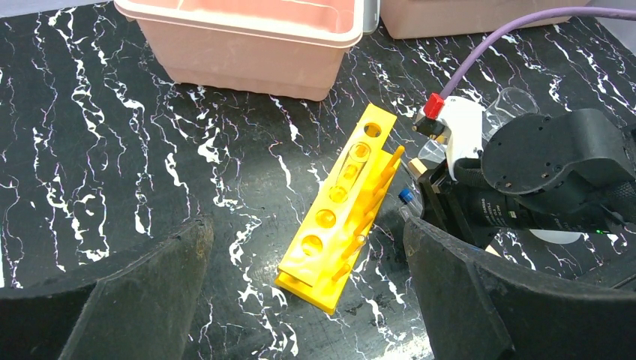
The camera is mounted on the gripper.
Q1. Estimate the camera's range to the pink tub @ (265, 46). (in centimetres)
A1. 39.3 centimetres

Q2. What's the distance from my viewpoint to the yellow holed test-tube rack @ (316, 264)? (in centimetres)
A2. 31.4 centimetres

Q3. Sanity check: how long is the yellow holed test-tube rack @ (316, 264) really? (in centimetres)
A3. 24.4 centimetres

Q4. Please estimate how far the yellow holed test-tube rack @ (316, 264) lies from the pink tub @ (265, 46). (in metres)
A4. 0.264 metres

